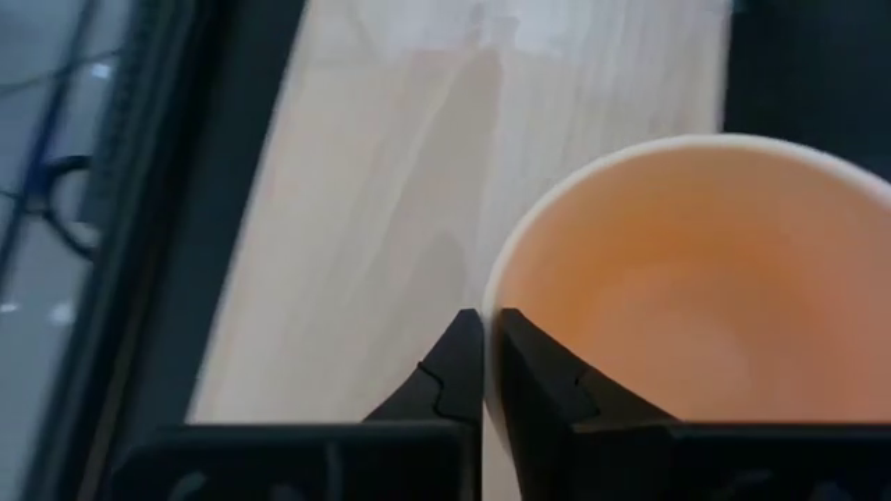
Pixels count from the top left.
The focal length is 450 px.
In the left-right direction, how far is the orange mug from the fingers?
2.3 inches to the right

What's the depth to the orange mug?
About 4.9 inches

